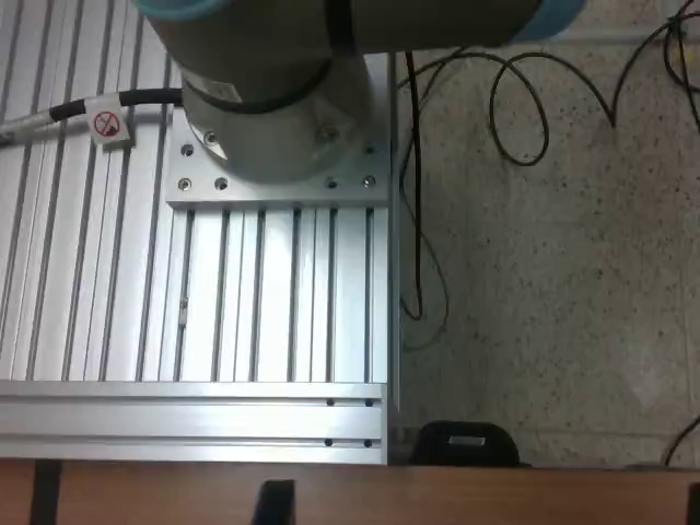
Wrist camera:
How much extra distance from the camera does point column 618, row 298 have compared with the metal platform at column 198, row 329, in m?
0.76

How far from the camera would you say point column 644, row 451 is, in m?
1.21

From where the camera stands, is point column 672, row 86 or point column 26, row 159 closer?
point column 26, row 159

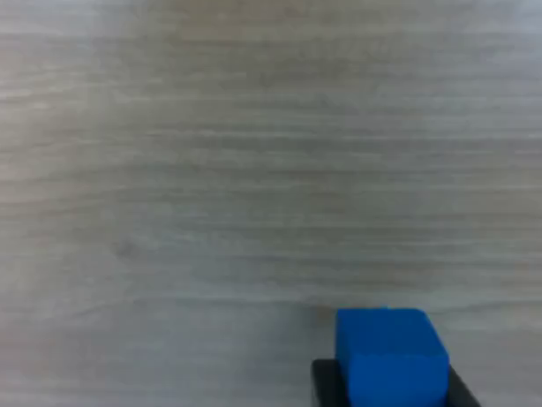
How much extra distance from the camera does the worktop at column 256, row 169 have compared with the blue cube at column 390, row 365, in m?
0.04

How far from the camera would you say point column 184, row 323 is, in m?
0.18

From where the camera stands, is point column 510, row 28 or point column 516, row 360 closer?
point column 510, row 28

